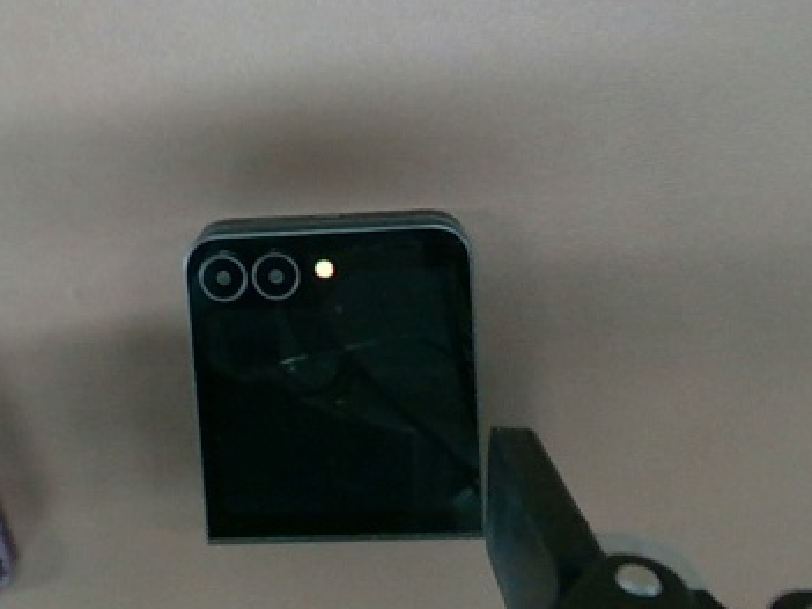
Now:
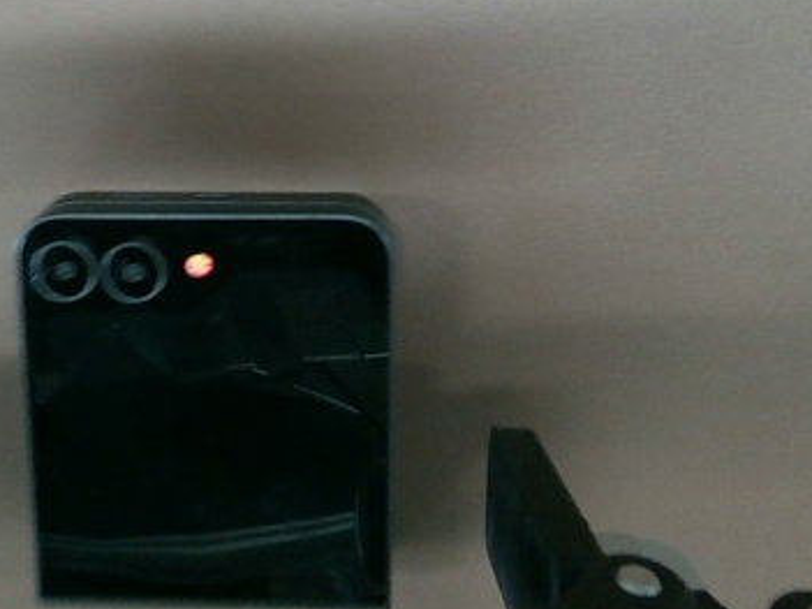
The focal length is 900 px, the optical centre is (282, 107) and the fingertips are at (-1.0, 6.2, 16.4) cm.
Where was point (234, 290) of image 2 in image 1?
[350, 286]
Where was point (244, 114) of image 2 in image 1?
[347, 153]
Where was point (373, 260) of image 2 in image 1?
[456, 258]
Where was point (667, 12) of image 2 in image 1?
[669, 58]
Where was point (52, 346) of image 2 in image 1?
[212, 337]
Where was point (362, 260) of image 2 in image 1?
[445, 259]
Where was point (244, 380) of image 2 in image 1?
[362, 356]
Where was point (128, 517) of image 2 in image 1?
[277, 469]
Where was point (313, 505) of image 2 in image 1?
[423, 453]
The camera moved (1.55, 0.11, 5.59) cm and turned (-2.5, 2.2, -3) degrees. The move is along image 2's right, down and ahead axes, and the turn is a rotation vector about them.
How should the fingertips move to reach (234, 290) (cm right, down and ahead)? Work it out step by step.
Same point in image 1: (350, 286)
Lens distortion: small
Corrected for the turn = (350, 286) rotated by (2.5, -2.2, 3) degrees = (307, 248)
Parallax in x = 307 - 234 = 73 px
Pixels from centre = 307 - 282 = 25 px
Depth = (focal length × move right - pixels from centre × move ahead) / parallax = (900 × 1.55 - 25 × 5.59) / 73 = (1395 - 139.75) / 73 = 1255.25 / 73 = 17.2 cm
Right of the camera = (x - centre x) × depth / focal length = (234 - 282) × 17.2 / 900 = -0.9 cm
Down from the camera = (y - centre y) × depth / focal length = (290 - 107) × 17.2 / 900 = 3.5 cm
Offset = (right, down, depth) - fingertips = (-0.9, 3.5, 17.2) - (-1.0, 6.2, 16.4) = (0.1, -2.7, 0.8) cm
Between the fingers? no
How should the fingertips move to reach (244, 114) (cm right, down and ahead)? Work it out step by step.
Same point in image 1: (347, 153)
Lens distortion: small
Corrected for the turn = (347, 153) rotated by (2.5, -2.2, 3) degrees = (311, 116)
Parallax in x = 311 - 244 = 67 px
Pixels from centre = 311 - 282 = 29 px
Depth = (focal length × move right - pixels from centre × move ahead) / parallax = (900 × 1.55 - 29 × 5.59) / 67 = (1395 - 162.11) / 67 = 1232.89 / 67 = 18.4 cm
Right of the camera = (x - centre x) × depth / focal length = (244 - 282) × 18.4 / 900 = -0.8 cm
Down from the camera = (y - centre y) × depth / focal length = (114 - 107) × 18.4 / 900 = 0.1 cm
Offset = (right, down, depth) - fingertips = (-0.8, 0.1, 18.4) - (-1.0, 6.2, 16.4) = (0.2, -6.1, 2.0) cm
Between the fingers? no
